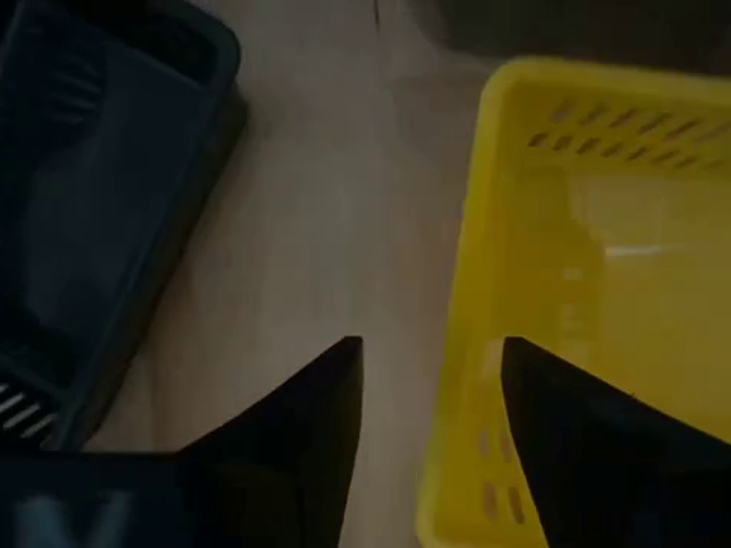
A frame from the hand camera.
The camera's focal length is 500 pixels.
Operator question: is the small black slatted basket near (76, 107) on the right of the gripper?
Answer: no
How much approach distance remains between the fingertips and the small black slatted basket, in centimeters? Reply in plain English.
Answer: Around 7.5 centimetres to go.
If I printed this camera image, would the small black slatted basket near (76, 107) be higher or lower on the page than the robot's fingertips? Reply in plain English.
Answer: In the camera image, the small black slatted basket near (76, 107) appears higher than the robot's fingertips.
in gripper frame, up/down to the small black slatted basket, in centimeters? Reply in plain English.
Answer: 5.4 centimetres up relative to the gripper axis.
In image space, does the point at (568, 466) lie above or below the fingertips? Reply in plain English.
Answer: In the shot, the point at (568, 466) is below the fingertips.
